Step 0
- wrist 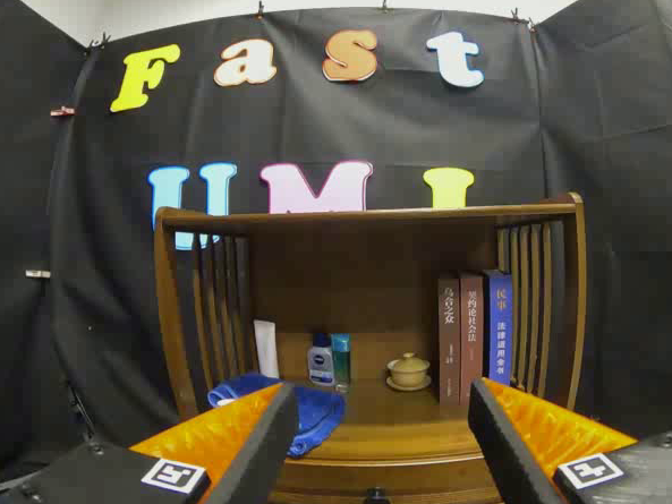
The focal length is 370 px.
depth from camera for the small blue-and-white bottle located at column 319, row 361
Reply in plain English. Looking through the camera, the small blue-and-white bottle located at column 319, row 361 is about 722 mm away.
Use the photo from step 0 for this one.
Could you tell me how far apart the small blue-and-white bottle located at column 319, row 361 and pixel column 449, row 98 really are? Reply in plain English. The distance from the small blue-and-white bottle located at column 319, row 361 to pixel column 449, row 98 is 1051 mm.
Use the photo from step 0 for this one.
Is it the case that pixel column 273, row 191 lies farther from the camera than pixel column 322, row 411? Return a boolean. True
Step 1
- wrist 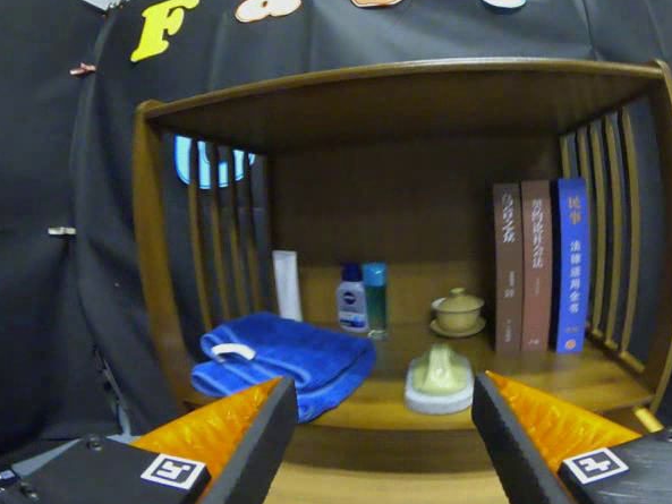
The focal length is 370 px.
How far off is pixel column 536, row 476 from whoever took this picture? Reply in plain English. In camera coordinates, pixel column 536, row 476 has a depth of 64 mm.
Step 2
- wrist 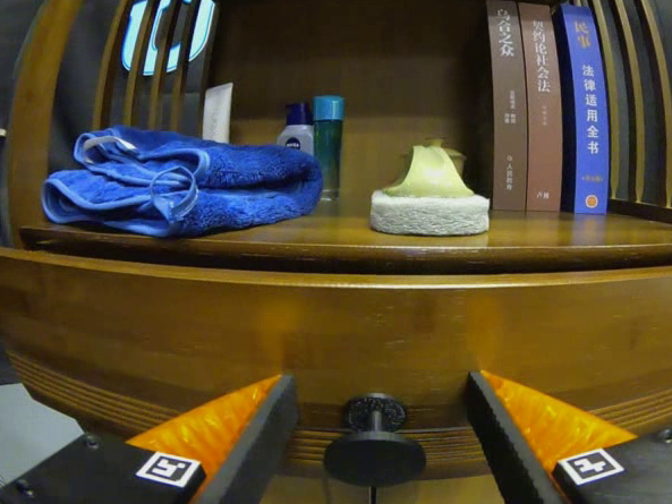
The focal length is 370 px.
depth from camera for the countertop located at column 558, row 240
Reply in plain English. Looking through the camera, the countertop located at column 558, row 240 is about 175 mm away.
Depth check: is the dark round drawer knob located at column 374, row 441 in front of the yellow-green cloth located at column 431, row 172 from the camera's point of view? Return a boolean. True
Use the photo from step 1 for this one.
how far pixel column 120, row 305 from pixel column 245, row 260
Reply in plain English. Measured in 3D, the distance from pixel column 120, row 305 to pixel column 245, row 260 is 885 mm.
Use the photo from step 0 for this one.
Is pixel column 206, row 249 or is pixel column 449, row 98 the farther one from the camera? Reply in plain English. From the camera's viewpoint, the farther of pixel column 206, row 249 and pixel column 449, row 98 is pixel column 449, row 98.
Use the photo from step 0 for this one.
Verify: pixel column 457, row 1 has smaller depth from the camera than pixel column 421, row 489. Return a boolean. False
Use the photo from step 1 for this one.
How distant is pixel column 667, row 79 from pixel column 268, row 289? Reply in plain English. The distance of pixel column 268, row 289 from pixel column 667, row 79 is about 659 mm.
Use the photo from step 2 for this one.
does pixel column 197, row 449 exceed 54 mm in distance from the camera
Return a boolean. True
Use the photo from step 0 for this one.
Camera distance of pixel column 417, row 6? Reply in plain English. The photo places pixel column 417, row 6 at a depth of 1232 mm.
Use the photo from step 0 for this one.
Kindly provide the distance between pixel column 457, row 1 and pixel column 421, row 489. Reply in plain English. Going straight from pixel column 457, row 1 to pixel column 421, row 489 covers 1910 mm.
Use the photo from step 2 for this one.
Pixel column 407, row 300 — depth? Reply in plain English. The photo places pixel column 407, row 300 at a depth of 131 mm.
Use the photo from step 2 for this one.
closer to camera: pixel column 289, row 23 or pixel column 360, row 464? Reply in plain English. Checking pixel column 289, row 23 against pixel column 360, row 464, the one with less depth is pixel column 360, row 464.
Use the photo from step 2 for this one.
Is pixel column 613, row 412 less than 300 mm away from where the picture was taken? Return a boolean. True
